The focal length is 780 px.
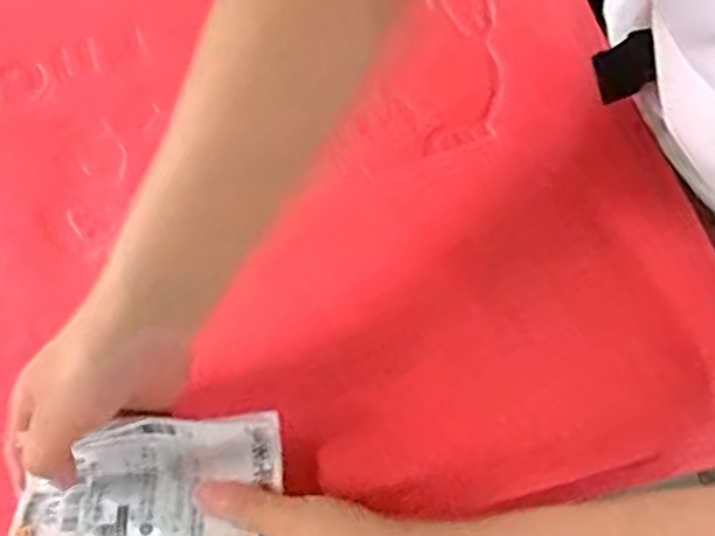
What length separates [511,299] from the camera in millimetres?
459

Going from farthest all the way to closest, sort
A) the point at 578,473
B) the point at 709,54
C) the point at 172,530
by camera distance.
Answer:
the point at 578,473 → the point at 172,530 → the point at 709,54

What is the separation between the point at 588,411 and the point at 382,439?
0.11 meters

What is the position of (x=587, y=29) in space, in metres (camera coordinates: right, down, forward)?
(0.158, -0.165, 0.557)

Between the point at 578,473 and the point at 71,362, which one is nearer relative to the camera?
the point at 71,362

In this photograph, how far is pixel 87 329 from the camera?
0.34m

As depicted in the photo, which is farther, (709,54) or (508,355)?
(508,355)

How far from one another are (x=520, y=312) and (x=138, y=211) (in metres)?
0.23

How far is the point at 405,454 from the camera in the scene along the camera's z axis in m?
0.41

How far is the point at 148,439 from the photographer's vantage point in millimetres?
385

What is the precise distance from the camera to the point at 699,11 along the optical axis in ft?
0.99

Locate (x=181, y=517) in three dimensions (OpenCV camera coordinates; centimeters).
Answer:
(-8.6, 12.2, 37.1)

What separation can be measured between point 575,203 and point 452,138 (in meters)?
0.09

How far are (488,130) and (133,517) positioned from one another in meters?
0.31

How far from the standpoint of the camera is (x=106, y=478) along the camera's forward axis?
1.263 ft

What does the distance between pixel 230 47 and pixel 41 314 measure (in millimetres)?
229

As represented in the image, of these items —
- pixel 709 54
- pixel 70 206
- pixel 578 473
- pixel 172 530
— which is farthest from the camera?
pixel 70 206

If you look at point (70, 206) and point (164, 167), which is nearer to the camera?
point (164, 167)

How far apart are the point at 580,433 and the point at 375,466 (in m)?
0.11

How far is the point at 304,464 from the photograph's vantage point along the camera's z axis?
39.5cm

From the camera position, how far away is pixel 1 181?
1.632 ft

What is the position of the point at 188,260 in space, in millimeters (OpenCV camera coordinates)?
(-75, -3, 339)

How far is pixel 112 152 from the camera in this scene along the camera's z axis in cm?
50.2
